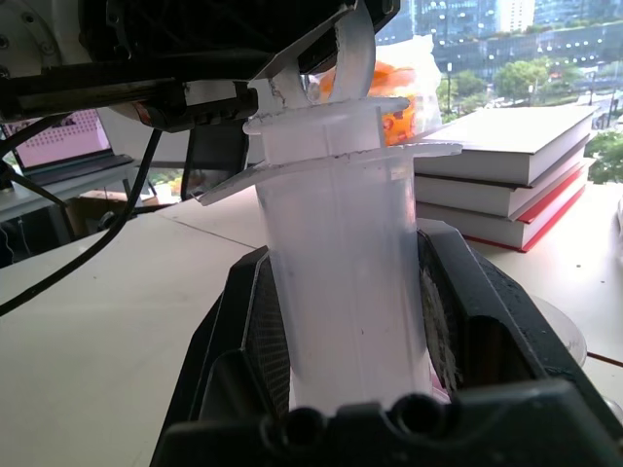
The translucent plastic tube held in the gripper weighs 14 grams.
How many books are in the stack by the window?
Three books.
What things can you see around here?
A translucent plastic tube, black gripper jaws, stacked books, a laptop, cables, an orange-and-clear bag, trees and buildings outside.
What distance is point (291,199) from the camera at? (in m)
Around 0.078 metres
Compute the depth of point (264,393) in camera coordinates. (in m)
Around 0.062 metres
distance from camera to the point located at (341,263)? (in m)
Around 0.081 metres
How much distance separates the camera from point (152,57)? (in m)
Around 0.103 metres
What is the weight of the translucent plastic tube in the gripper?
The translucent plastic tube weighs 14 grams.
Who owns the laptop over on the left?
I can't tell from the photo who owns the laptop.
